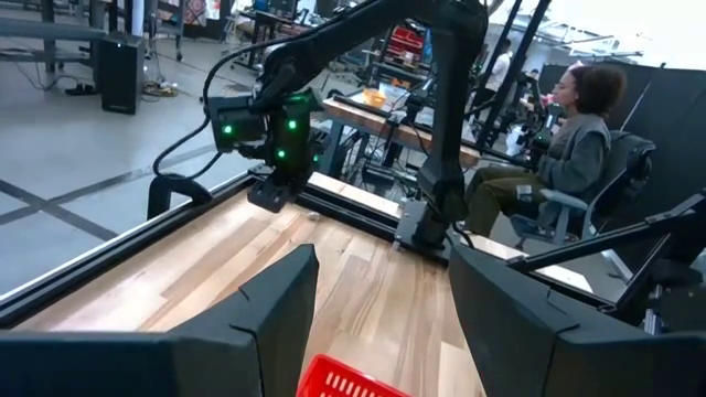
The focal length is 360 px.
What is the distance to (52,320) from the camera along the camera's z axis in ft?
1.15

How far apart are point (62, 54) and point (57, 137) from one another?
133.7 centimetres

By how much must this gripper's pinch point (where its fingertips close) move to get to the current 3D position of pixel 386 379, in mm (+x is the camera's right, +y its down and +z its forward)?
(25, 183, 294)

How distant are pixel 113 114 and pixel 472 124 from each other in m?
2.92

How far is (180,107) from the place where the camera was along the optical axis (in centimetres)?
362.8

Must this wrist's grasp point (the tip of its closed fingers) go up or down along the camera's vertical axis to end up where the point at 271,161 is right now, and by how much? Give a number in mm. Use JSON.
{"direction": "up", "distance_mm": 80}

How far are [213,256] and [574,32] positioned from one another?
4.99 metres

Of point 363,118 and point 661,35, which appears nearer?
point 363,118

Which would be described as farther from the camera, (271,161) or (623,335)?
(271,161)

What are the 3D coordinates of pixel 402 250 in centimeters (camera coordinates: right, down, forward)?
(8.7, 9.2, 66.5)

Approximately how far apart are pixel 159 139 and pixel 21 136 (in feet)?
2.67

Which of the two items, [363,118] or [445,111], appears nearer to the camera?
[445,111]

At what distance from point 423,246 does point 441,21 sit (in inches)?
14.78

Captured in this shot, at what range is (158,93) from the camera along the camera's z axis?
372.3 cm

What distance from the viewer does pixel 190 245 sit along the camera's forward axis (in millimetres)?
507

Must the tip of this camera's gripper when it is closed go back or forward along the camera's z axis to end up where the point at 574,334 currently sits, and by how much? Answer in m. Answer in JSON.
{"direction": "back", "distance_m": 0.051}

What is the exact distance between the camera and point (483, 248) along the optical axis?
29.56 inches

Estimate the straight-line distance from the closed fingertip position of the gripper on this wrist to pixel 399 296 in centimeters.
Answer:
45.7

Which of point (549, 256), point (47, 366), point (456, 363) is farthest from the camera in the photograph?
point (549, 256)

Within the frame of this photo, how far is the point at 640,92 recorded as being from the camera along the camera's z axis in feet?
11.68

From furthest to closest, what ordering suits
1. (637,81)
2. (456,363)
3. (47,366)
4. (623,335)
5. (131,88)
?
(637,81)
(131,88)
(456,363)
(623,335)
(47,366)

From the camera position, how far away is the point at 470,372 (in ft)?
1.47

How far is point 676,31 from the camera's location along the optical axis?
11.636 feet

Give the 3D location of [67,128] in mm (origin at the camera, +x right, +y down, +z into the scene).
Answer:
(-2084, -529, 2561)

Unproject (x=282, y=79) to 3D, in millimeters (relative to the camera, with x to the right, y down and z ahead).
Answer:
(-89, -150, 441)

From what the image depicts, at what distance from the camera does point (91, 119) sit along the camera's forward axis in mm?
2800

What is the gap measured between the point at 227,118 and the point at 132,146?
2629mm
